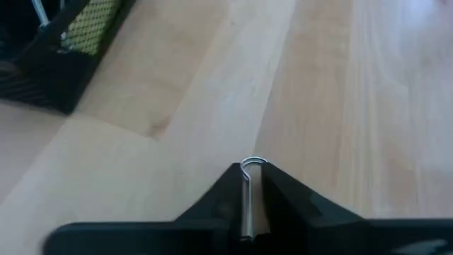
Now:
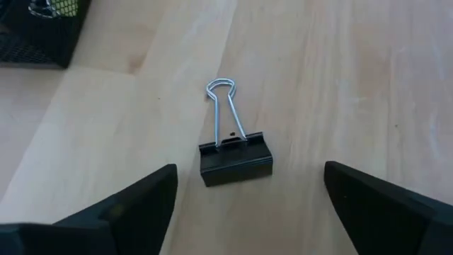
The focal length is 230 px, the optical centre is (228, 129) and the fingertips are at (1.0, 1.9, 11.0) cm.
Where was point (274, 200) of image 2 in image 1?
out of view
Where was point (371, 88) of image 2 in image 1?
[401, 198]
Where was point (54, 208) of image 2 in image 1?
out of view
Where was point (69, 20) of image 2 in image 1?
[85, 61]
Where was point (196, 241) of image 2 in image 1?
out of view
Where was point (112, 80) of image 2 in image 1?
[127, 141]
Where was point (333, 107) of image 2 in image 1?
[367, 212]
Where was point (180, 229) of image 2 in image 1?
out of view
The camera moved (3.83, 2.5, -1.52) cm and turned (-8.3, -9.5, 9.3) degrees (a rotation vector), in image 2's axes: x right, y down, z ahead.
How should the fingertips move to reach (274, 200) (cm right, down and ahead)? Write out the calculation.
Same point in image 1: out of view, so can't triangulate
Depth ≈ 10.9 cm
Right of the camera = (x - centre x) · depth / focal length = (274 - 228) · 10.9 / 230 = 2.2 cm
Down from the camera = (y - centre y) · depth / focal length = (200 - 129) · 10.9 / 230 = 3.4 cm
From the fingertips = (right, down, depth) - fingertips = (2.2, 3.4, 10.9) - (1.0, 1.9, 11.0) = (1.2, 1.5, -0.1) cm
Would closing now pinch that exact spot? maybe
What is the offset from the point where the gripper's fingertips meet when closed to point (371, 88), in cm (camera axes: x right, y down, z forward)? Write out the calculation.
Same point in image 1: (401, 198)
Lens distortion: small
Without the rotation = (401, 198) rotated by (8.3, 9.5, -9.3) degrees = (472, 135)
Disparity in x = 472 - 371 = 101 px
Pixels from centre = 472 - 228 = 244 px
Depth = (focal length · move right - pixels from centre · move ahead) / disparity = (230 · 3.83 - 244 · (-1.52)) / 101 = (880.9 - (-370.88)) / 101 = 1251.78 / 101 = 12.4 cm
Right of the camera = (x - centre x) · depth / focal length = (371 - 228) · 12.4 / 230 = 7.7 cm
Down from the camera = (y - centre y) · depth / focal length = (88 - 129) · 12.4 / 230 = -2.2 cm
From the fingertips = (right, down, depth) - fingertips = (7.7, -2.2, 12.4) - (1.0, 1.9, 11.0) = (6.7, -4.1, 1.4) cm
Would closing now pinch that exact spot? no
